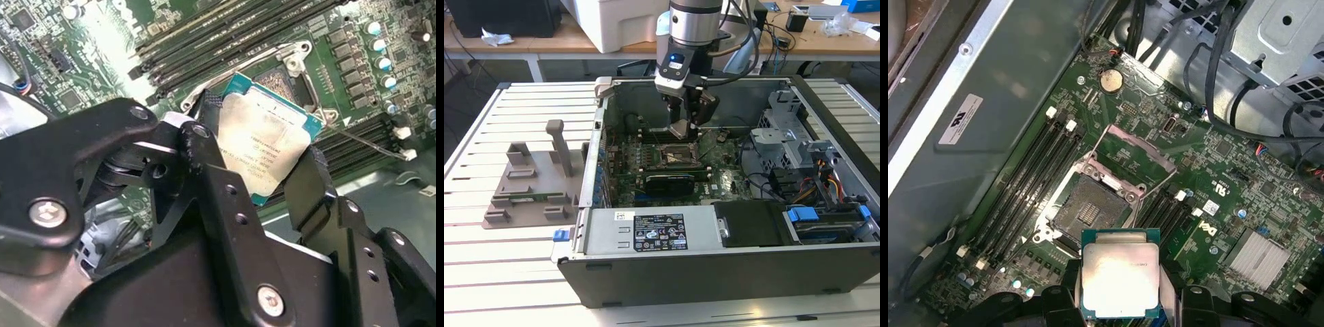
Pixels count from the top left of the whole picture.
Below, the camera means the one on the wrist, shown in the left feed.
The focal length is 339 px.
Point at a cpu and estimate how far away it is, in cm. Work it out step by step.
Position in the image: (263, 144)
Endpoints: (220, 108), (293, 165)
Size in pixels = √((293 − 220)² + (165 − 108)²) = 93 px
Real size ≈ 4.3 cm
Distance = focal length × real size ÷ size in pixels = 339 × 4.3 ÷ 93 = 15.7 cm
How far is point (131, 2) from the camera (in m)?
0.220
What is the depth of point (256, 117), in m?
0.145
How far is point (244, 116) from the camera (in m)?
0.144
